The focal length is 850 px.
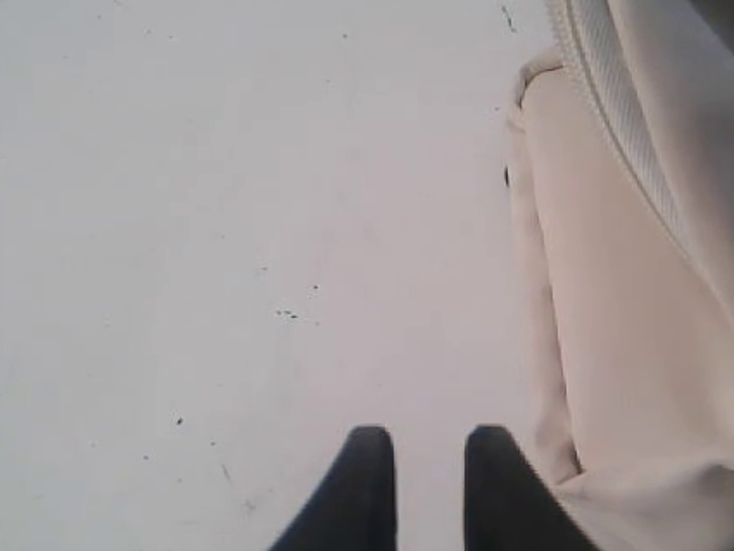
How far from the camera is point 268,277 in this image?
1.190 feet

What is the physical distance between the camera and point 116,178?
432 millimetres

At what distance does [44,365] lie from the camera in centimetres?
35.0

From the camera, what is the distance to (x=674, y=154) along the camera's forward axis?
0.573 feet

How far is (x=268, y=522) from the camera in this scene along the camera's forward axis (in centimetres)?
28.1

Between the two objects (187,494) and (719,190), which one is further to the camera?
(187,494)

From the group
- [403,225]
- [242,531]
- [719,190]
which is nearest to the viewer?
[719,190]

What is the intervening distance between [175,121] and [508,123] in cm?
18.1

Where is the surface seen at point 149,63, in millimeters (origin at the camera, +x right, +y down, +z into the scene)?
(-127, -125, 508)

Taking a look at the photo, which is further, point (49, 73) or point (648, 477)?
point (49, 73)

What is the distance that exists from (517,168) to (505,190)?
0.011 metres

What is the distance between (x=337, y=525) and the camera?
0.089m

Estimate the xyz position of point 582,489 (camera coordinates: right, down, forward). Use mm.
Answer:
(60, 59, 234)

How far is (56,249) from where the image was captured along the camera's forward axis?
0.401 metres

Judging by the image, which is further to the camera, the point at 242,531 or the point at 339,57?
the point at 339,57

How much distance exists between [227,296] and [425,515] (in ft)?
0.444

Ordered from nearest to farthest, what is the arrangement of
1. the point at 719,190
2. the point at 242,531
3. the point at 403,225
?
the point at 719,190 → the point at 242,531 → the point at 403,225

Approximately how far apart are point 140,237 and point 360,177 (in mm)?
104

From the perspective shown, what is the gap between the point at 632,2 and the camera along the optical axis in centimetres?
17.7

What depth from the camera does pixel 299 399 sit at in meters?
0.313

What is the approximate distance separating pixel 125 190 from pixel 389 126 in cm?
13.3

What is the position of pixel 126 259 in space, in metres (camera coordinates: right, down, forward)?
(-0.106, -0.007, 0.386)

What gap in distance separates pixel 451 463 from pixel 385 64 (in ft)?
0.839
